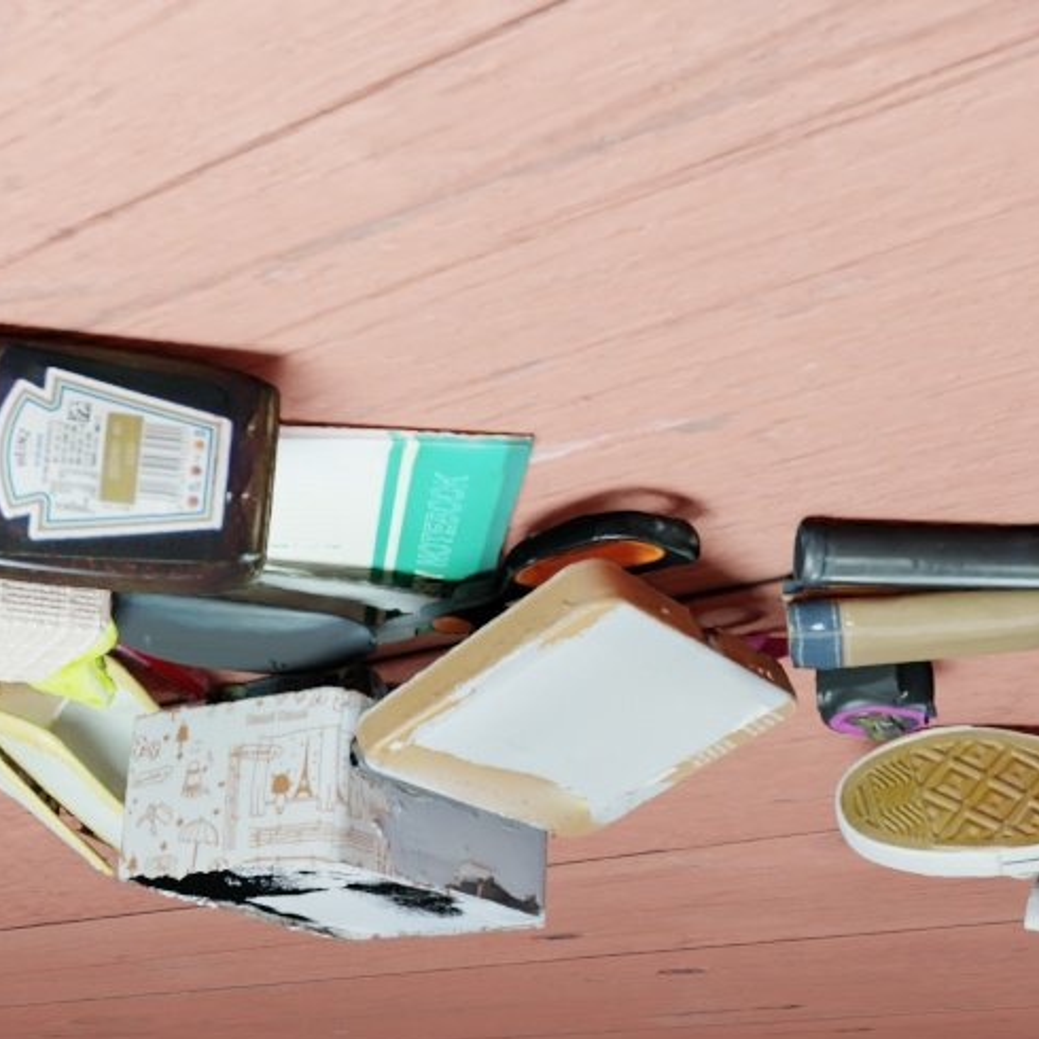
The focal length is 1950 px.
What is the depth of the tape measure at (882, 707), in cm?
94.3
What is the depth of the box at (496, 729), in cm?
85.4
